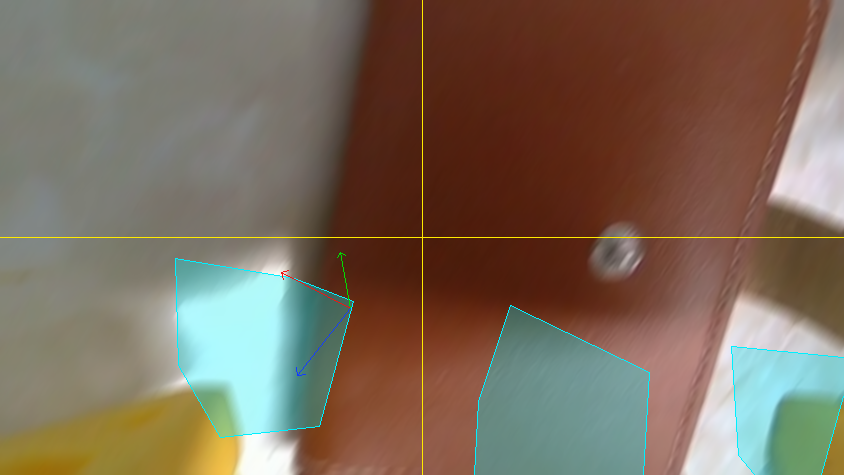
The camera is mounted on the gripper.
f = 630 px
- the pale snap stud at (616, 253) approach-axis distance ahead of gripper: 2.4 centimeters
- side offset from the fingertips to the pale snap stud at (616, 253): 2.0 centimeters right
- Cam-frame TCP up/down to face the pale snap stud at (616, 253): up
